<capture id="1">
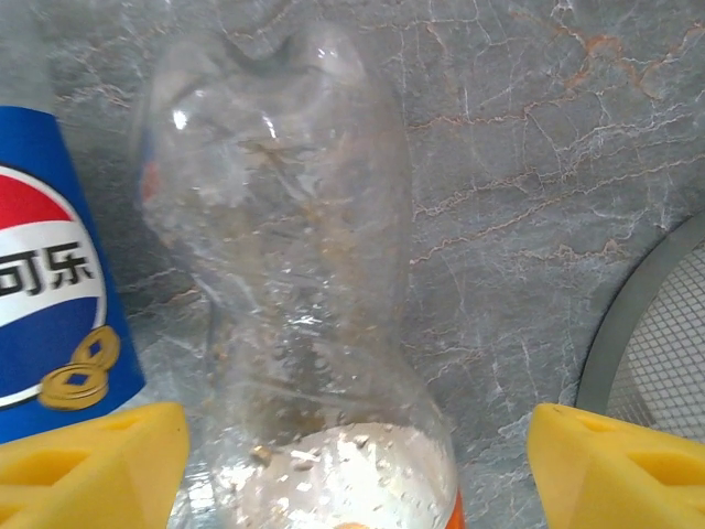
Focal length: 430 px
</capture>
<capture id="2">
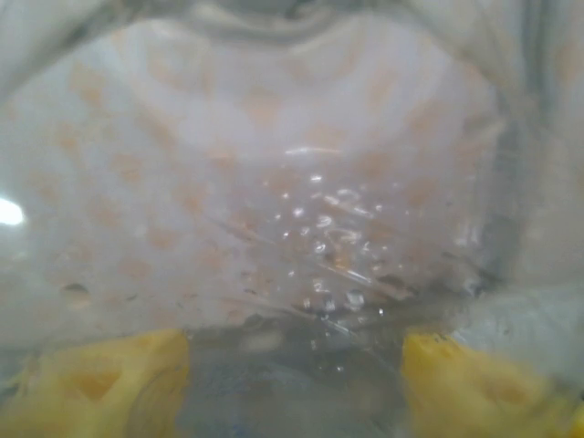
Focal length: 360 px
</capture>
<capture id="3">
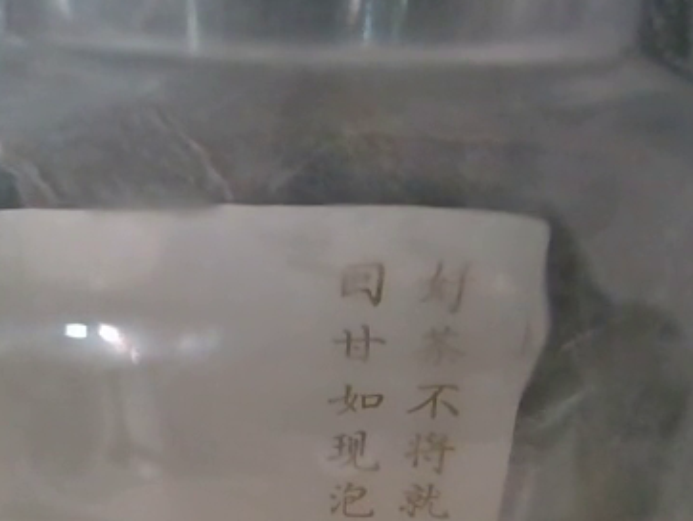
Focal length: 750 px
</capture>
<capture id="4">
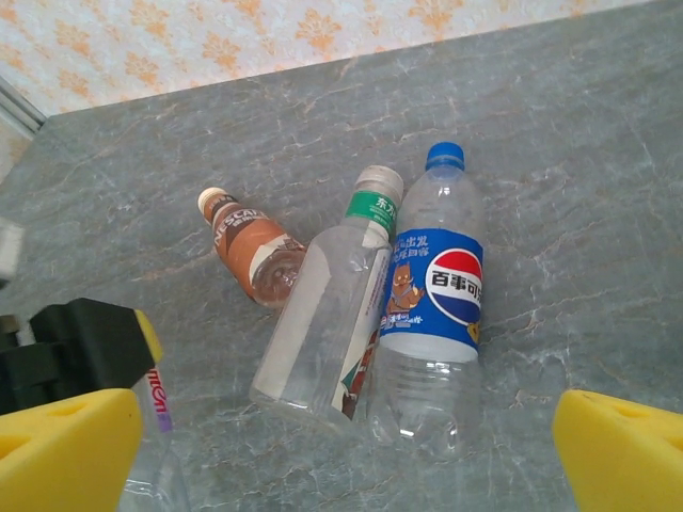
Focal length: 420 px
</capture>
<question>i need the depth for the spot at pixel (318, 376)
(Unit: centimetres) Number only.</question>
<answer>24.4</answer>
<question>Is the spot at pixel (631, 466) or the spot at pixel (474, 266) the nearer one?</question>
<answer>spot at pixel (631, 466)</answer>
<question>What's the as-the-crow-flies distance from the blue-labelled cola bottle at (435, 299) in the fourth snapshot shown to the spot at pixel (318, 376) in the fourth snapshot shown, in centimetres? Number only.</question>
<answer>8.5</answer>
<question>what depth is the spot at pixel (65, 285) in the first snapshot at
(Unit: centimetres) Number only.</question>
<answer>10.2</answer>
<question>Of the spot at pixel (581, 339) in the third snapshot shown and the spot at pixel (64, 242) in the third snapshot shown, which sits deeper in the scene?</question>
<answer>spot at pixel (581, 339) in the third snapshot shown</answer>
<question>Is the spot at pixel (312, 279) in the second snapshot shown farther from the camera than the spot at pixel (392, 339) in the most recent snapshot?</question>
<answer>Yes</answer>
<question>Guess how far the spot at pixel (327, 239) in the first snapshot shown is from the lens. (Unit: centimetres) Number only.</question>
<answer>14.9</answer>
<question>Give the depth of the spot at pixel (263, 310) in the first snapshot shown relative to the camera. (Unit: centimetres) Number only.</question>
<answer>14.3</answer>
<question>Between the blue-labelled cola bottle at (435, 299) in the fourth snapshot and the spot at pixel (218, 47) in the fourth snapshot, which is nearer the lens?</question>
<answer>blue-labelled cola bottle at (435, 299) in the fourth snapshot</answer>
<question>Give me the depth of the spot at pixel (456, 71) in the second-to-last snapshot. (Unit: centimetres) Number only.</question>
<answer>7.4</answer>
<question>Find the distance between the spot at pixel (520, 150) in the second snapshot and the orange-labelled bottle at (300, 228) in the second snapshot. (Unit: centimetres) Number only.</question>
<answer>34.2</answer>
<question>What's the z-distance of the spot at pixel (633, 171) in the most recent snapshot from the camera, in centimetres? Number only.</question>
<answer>32.2</answer>
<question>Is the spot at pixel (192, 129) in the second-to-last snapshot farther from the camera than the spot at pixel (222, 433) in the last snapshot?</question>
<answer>No</answer>
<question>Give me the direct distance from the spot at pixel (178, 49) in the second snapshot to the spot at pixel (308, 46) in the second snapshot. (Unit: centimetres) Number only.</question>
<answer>16.4</answer>
